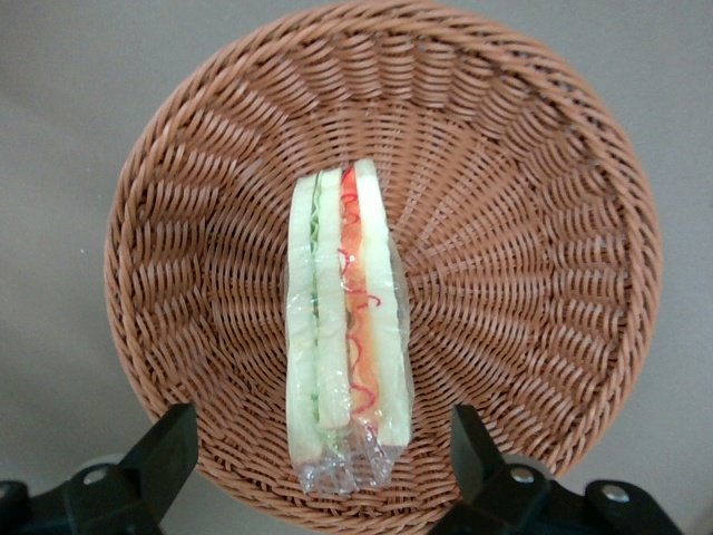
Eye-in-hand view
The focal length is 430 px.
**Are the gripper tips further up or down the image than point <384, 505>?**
up

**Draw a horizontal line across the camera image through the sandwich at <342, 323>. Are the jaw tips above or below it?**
below

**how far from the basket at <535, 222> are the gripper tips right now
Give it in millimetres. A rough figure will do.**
173 mm

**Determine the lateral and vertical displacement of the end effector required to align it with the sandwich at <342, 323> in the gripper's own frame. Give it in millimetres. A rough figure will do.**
right: 5 mm / up: 26 mm

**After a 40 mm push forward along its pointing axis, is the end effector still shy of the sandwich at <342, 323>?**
no

